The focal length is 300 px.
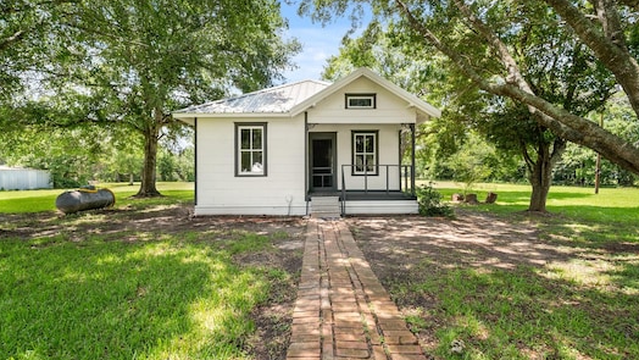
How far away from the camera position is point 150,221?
9.35m

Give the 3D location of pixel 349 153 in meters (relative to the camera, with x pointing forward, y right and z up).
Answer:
(11.48, 1.13, 1.01)

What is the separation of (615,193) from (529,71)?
19.8 m

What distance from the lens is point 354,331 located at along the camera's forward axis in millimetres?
2806

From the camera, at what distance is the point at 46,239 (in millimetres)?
6737

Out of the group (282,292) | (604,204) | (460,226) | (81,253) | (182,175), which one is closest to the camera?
(282,292)

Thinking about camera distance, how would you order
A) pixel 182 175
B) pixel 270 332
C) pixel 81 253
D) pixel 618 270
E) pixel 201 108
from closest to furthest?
pixel 270 332
pixel 618 270
pixel 81 253
pixel 201 108
pixel 182 175

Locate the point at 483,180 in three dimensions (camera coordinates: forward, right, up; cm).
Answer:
(1707, 926, 0)

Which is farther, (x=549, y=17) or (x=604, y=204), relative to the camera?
(x=604, y=204)

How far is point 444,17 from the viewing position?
8702mm

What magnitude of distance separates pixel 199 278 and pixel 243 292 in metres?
0.89

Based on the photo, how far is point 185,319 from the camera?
3.08m

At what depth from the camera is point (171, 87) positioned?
11714mm

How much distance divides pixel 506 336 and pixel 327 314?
1.67 meters

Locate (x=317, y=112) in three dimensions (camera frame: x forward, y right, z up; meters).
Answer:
(10.04, -0.06, 2.22)

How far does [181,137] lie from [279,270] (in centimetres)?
1818

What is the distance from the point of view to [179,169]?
48.1 meters

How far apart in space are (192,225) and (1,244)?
3711 mm

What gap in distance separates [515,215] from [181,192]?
2144 cm

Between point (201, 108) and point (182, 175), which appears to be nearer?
point (201, 108)

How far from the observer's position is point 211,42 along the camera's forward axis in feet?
36.6

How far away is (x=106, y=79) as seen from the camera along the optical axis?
12.7 metres

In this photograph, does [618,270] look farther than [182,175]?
No
